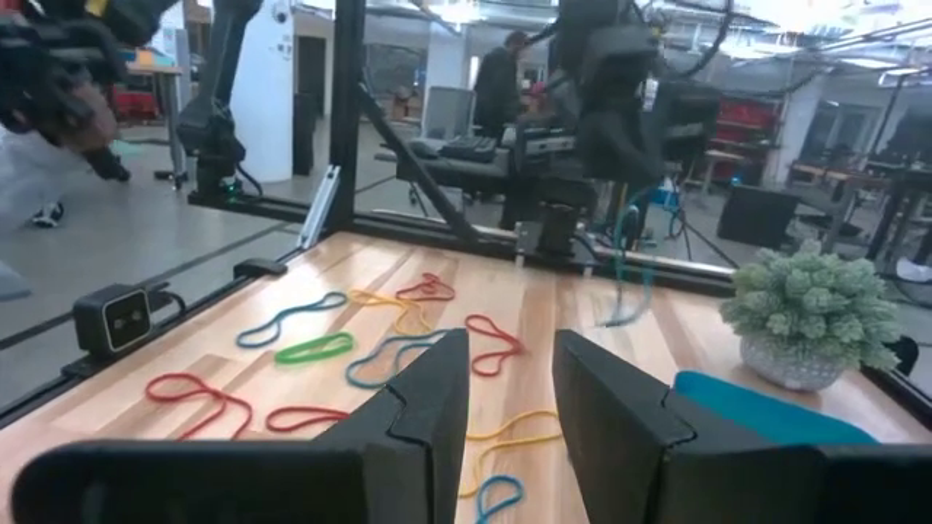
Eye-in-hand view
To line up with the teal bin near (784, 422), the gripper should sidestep right.
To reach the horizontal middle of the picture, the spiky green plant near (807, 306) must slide left.
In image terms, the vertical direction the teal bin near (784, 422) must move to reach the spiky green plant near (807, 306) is up.
